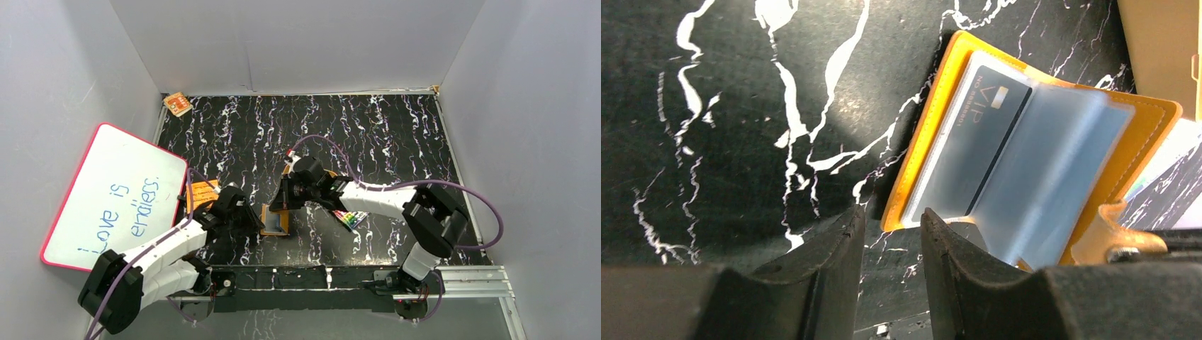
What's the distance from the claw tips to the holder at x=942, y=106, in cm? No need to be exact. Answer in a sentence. The separation between the fingertips and the holder at x=942, y=106 measures 5cm.
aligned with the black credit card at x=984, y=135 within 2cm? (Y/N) N.
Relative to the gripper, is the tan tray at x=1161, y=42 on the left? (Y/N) N.
